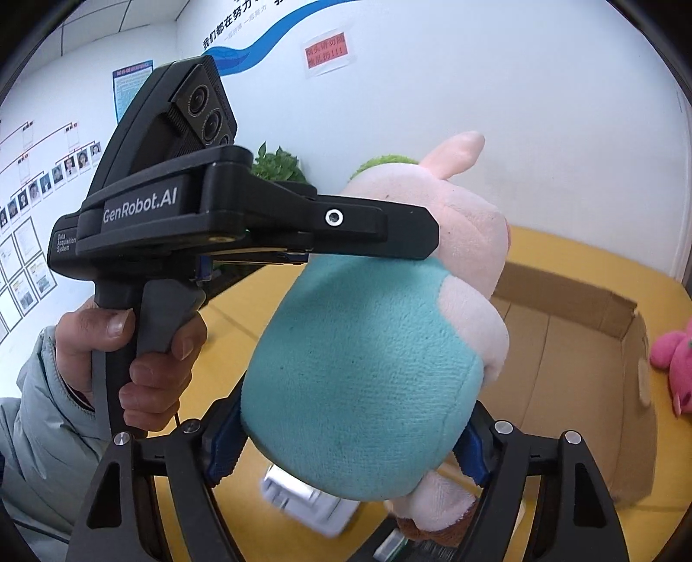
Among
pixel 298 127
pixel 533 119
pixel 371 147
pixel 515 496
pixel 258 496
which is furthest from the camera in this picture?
pixel 298 127

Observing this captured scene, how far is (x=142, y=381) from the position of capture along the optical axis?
0.302ft

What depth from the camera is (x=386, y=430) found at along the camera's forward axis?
0.070 m

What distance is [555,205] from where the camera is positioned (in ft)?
2.036

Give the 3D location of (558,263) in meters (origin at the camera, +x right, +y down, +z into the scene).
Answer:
(0.564, -0.098, 0.538)

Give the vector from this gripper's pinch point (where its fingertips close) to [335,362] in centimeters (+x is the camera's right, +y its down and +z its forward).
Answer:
(-0.4, -1.8, -5.1)

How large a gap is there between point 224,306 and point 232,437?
0.593 metres

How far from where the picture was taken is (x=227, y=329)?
531mm

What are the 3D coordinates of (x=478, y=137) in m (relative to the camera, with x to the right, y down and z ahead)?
(0.063, -0.077, 0.097)

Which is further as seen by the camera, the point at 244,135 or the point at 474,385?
the point at 244,135

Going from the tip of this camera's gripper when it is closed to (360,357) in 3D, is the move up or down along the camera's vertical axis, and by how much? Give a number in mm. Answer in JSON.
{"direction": "up", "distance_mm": 20}

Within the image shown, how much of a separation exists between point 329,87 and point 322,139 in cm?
25.5

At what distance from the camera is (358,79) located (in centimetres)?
77.5

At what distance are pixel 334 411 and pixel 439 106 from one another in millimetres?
967

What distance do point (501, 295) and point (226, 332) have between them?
56.7cm

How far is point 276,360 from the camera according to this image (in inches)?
3.36

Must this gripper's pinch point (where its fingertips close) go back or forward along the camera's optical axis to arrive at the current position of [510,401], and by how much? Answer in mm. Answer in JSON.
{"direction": "forward", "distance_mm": 157}

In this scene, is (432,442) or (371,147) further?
(371,147)

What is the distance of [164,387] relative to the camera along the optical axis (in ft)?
0.331

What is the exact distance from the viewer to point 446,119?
0.699 m

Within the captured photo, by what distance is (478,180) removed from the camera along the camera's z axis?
760mm

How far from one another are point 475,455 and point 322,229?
3.40 inches

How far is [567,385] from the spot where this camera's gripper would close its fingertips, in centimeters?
36.3

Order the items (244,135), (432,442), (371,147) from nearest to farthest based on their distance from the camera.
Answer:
1. (432,442)
2. (371,147)
3. (244,135)

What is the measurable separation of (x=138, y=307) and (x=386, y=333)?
0.326ft

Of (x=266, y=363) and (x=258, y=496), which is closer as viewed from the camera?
(x=266, y=363)

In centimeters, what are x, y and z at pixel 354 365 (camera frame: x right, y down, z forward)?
(0.2, 1.9, 7.7)
